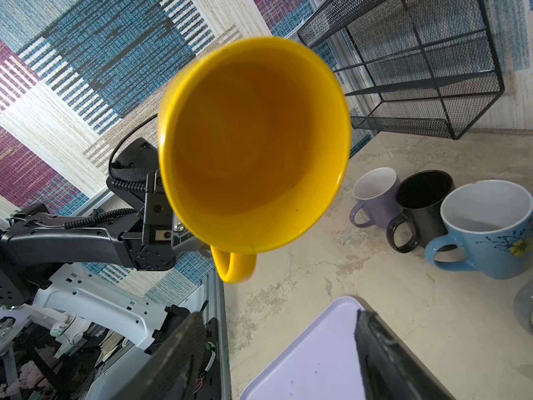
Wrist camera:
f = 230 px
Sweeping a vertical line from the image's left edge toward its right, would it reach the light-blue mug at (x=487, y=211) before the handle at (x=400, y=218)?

no

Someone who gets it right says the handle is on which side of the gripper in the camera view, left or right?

right

